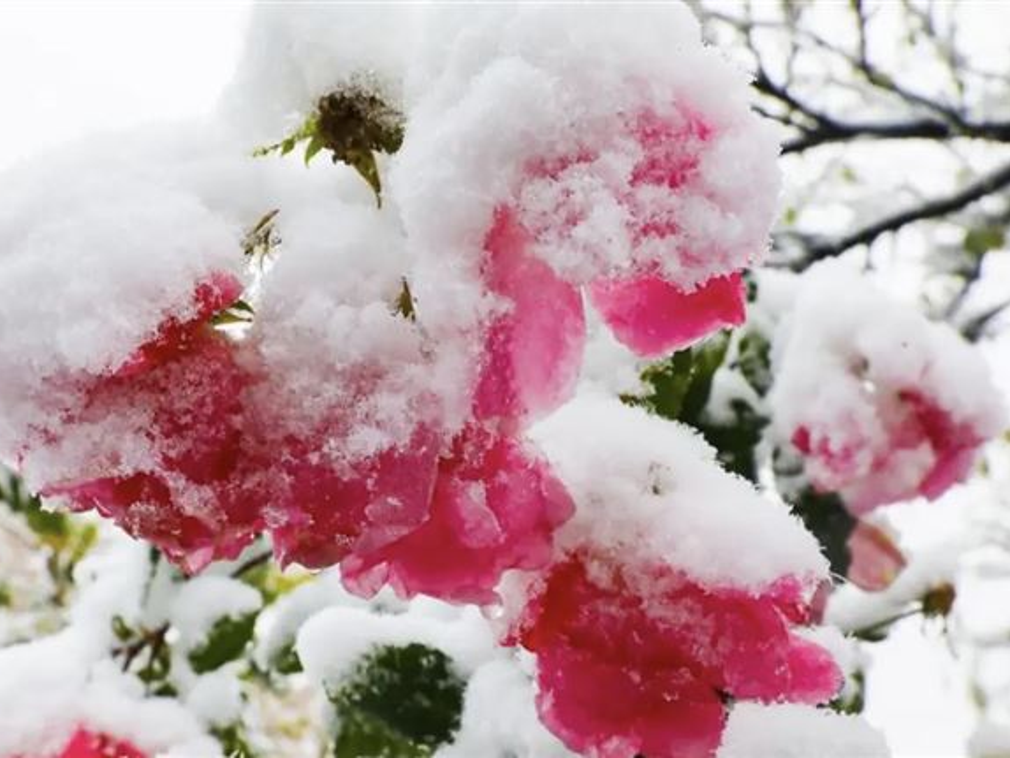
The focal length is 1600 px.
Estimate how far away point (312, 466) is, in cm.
26.0
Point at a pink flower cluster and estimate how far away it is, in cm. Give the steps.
Position in the image: (414, 475)
Edge pixels: (76, 507), (741, 296)
Apparent size = √((741 - 76)² + (507 - 296)²) = 698 px
True size ≈ 11.5 cm
Distance = focal length · true size / apparent size = 1600 · 11.5 / 698 = 26.4 cm
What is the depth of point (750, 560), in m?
0.300
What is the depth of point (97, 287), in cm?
25.1
